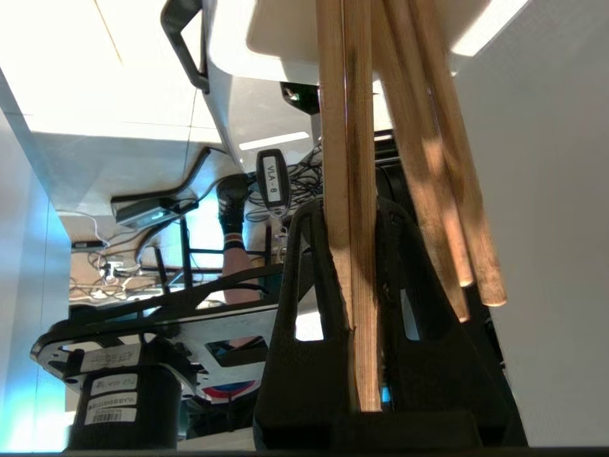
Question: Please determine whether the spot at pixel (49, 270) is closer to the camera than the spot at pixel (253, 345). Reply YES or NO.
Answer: NO.

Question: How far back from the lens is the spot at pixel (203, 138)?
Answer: Approximately 109.9 cm.

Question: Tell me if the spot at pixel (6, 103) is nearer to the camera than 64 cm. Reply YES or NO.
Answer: NO.

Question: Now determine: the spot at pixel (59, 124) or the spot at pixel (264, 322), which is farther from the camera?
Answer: The spot at pixel (59, 124).

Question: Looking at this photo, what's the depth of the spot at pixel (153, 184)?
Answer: Approximately 126.9 cm.

